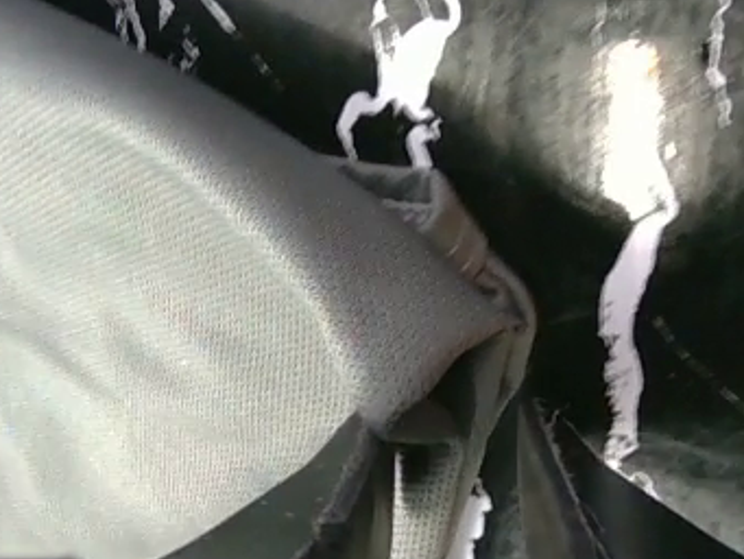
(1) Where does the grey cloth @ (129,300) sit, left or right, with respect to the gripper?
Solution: For the grey cloth @ (129,300), it's left.
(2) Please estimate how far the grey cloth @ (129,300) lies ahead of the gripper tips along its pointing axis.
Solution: 26 millimeters from the fingertips.
